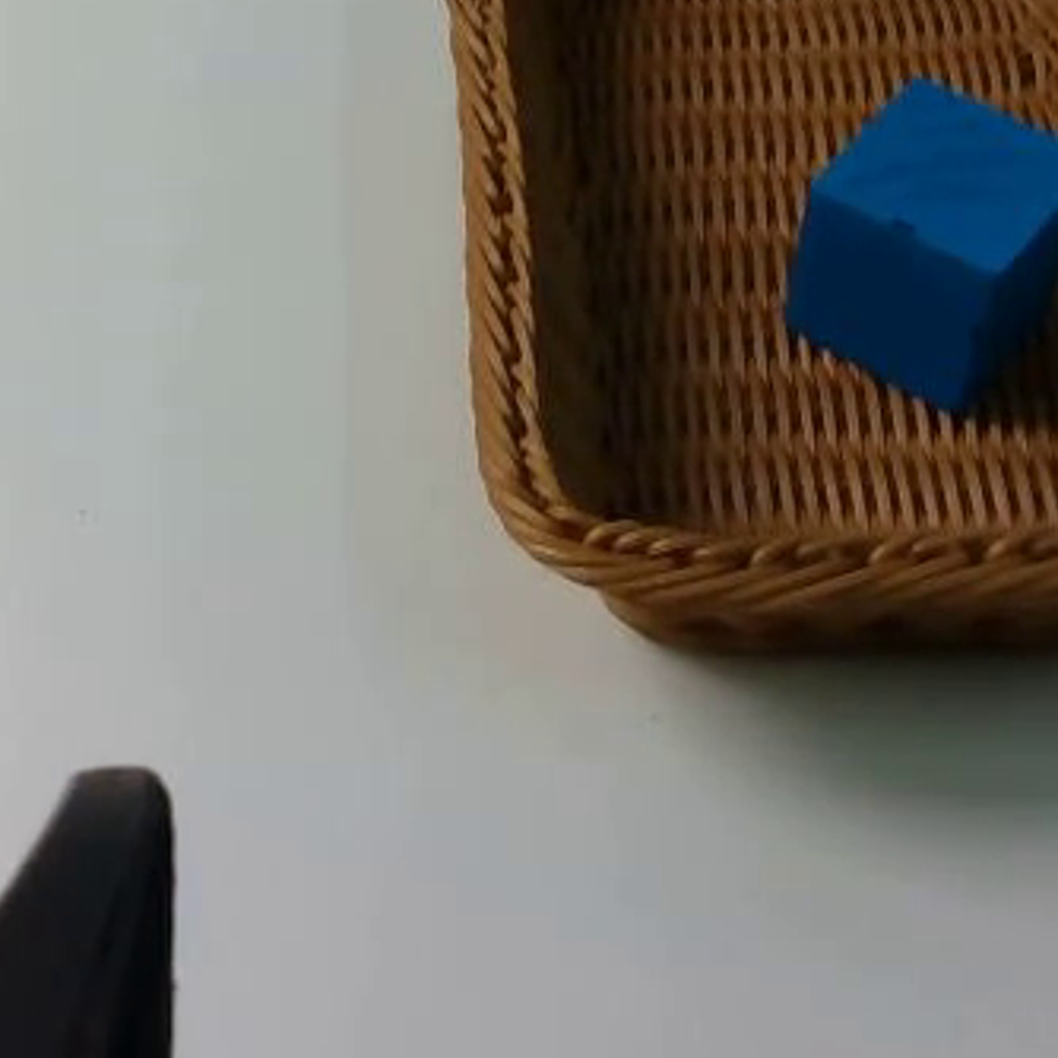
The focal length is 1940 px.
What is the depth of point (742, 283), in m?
0.531
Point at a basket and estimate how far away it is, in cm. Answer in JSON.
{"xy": [508, 182], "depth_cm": 48.3}
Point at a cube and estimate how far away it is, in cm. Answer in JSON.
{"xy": [936, 242], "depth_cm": 45.9}
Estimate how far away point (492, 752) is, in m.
0.453
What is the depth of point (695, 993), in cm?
41.1
